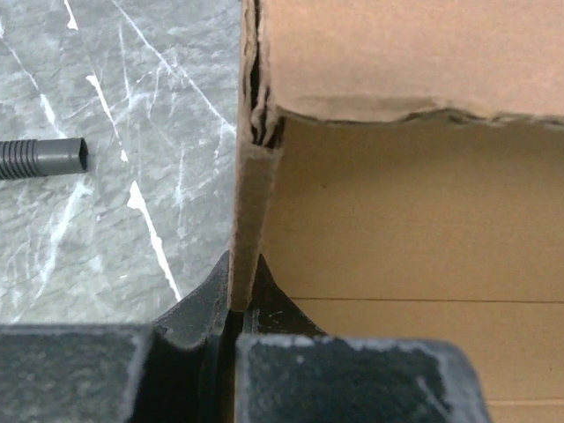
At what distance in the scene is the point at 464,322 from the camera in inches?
7.72

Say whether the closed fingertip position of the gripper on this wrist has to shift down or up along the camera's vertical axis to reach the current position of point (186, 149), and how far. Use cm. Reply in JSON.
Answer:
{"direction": "up", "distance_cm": 6.3}

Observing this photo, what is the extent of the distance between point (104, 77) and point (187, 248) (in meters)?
0.167

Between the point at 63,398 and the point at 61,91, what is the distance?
1.041 feet

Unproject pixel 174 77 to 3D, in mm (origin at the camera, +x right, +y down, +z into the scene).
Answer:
(-88, -110, 308)

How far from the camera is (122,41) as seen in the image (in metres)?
0.321

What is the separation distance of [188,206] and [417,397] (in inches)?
9.14

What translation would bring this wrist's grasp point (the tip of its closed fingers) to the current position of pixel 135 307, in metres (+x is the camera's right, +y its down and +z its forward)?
(-0.070, 0.037, 0.065)

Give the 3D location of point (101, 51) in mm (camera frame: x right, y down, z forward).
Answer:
(-152, -135, 312)

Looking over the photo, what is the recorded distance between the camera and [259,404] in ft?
0.099

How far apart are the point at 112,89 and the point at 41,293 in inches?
6.50

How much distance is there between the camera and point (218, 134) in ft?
0.929

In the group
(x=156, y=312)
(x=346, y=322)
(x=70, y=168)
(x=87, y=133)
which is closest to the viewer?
(x=346, y=322)

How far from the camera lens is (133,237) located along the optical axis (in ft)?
0.769

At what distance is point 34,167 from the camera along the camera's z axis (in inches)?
9.19

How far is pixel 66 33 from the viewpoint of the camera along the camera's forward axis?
0.318m

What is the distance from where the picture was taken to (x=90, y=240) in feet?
0.753

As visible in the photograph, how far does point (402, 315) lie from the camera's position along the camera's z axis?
0.625 feet

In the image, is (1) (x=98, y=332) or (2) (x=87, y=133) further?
(2) (x=87, y=133)

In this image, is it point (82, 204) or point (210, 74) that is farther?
point (210, 74)

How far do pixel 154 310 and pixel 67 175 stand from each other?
0.114 meters

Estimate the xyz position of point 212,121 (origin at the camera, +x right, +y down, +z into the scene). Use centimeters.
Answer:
(-5.3, -6.9, 28.9)

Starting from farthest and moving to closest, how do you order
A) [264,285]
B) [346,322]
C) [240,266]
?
[346,322], [264,285], [240,266]

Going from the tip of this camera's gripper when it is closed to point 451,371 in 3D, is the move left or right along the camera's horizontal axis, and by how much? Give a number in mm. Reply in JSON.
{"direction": "right", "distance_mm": 28}

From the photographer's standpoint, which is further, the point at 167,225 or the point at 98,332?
the point at 167,225

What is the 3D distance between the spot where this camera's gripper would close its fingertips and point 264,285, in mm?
45

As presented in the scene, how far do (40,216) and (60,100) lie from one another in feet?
0.331
